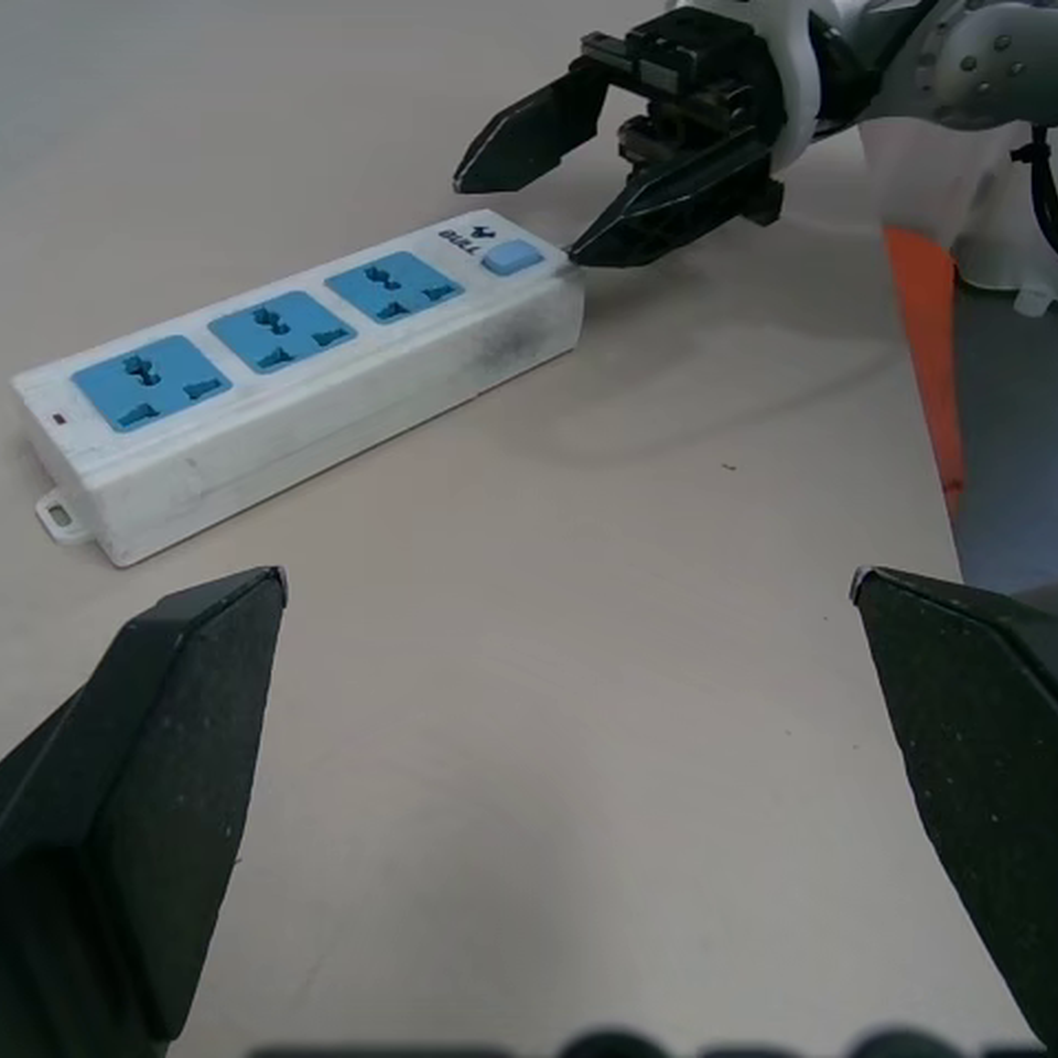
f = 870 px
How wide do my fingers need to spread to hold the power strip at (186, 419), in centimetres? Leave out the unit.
6.0
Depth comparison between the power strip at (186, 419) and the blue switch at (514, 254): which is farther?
blue switch
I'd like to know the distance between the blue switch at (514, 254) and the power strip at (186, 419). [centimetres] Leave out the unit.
12.1
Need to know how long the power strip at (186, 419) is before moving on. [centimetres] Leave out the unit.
17.2
